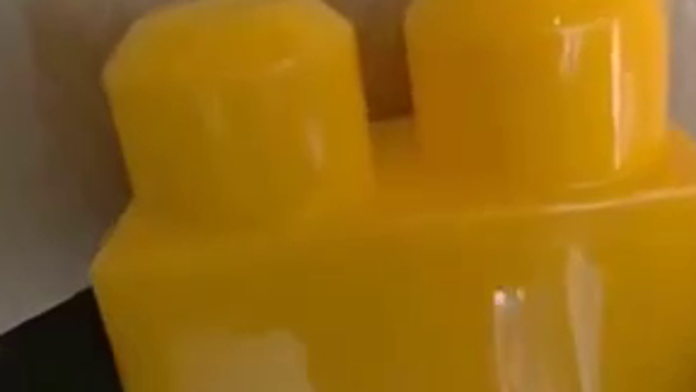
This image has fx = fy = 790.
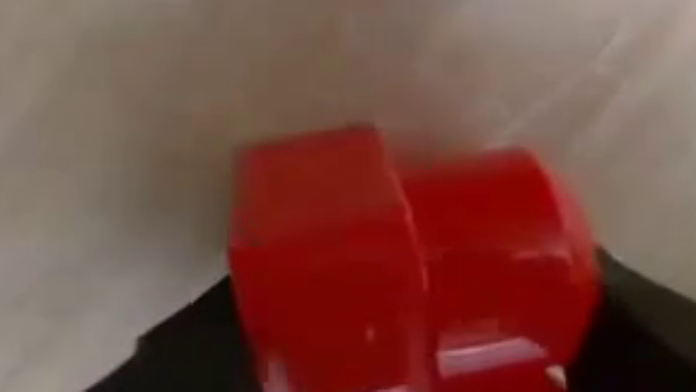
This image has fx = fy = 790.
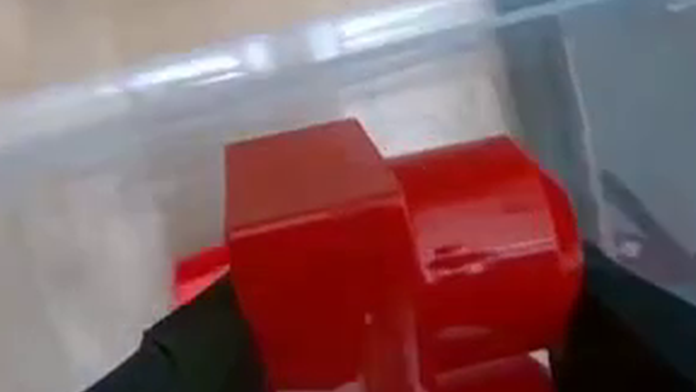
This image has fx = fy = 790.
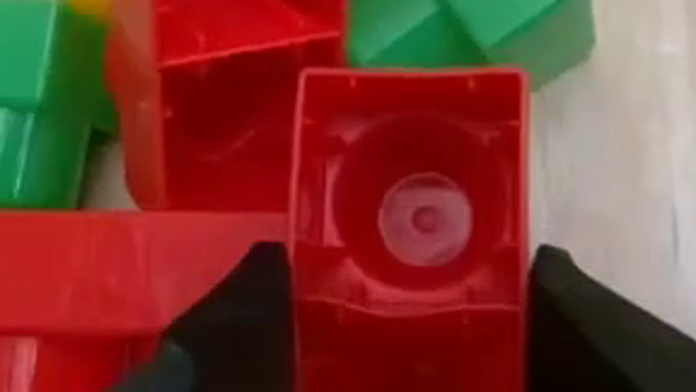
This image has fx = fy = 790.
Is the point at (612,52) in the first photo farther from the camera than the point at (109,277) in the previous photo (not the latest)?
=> no
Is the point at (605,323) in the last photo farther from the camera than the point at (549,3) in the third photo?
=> no
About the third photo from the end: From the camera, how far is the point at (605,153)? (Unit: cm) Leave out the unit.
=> 9.3
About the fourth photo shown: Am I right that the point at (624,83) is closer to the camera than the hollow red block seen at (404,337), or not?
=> no
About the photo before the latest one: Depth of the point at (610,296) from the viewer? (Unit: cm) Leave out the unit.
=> 9.0
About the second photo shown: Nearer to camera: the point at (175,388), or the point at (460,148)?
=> point at (175,388)
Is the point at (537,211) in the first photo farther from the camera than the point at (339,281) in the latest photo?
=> no
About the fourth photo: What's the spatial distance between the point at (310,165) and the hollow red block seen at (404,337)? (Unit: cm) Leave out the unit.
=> 2.4
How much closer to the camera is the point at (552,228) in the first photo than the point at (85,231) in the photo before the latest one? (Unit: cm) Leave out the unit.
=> 24.3
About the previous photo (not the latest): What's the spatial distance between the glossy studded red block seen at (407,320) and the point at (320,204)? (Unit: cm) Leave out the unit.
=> 1.5
